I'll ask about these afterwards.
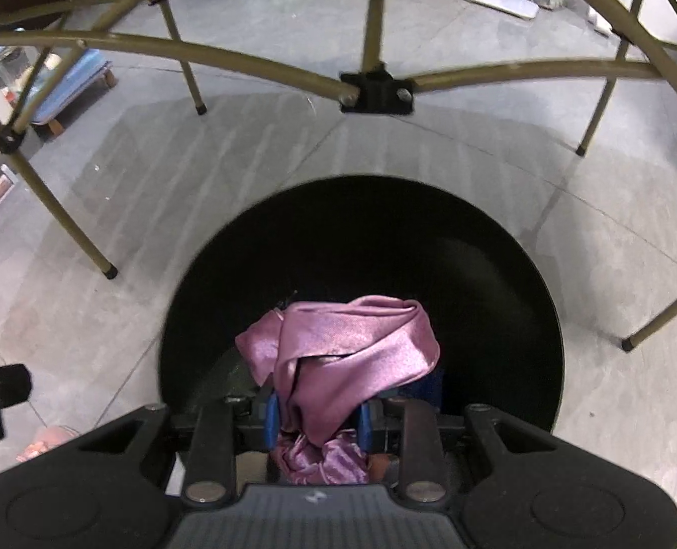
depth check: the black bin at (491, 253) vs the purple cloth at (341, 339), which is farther black bin
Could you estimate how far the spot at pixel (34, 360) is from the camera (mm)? 465
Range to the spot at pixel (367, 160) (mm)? 636
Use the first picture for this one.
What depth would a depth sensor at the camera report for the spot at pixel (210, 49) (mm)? 200
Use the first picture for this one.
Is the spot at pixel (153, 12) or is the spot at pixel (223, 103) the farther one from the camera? spot at pixel (153, 12)
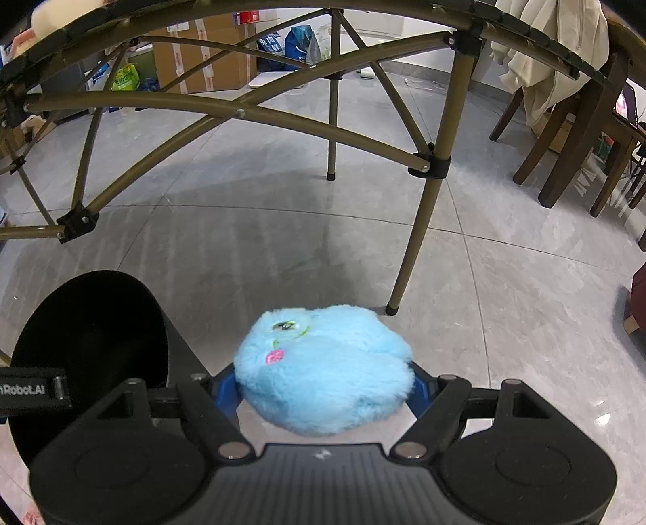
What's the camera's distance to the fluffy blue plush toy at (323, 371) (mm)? 101
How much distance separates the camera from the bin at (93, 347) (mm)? 295
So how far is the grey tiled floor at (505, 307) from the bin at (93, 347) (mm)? 744
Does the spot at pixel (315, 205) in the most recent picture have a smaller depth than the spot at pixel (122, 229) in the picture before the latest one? no
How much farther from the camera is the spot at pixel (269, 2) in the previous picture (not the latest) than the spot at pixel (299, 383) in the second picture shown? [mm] 1059
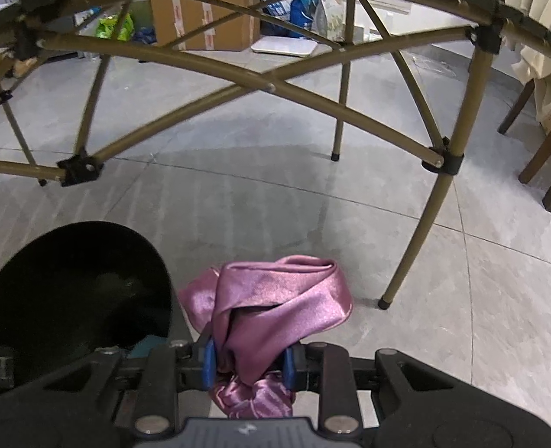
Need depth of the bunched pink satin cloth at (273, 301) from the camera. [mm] 113
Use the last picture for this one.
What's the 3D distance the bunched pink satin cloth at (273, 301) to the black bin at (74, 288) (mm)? 333
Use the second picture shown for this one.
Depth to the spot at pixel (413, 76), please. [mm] 1572
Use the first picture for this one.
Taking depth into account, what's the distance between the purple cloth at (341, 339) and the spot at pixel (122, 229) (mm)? 621
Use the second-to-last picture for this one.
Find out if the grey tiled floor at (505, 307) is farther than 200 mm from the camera yes
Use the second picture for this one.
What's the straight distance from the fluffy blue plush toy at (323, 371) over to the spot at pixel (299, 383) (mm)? 9
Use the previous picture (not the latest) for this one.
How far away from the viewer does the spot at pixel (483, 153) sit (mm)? 972
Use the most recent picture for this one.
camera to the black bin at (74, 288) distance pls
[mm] 334
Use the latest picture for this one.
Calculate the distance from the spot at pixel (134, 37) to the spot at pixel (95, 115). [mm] 1090
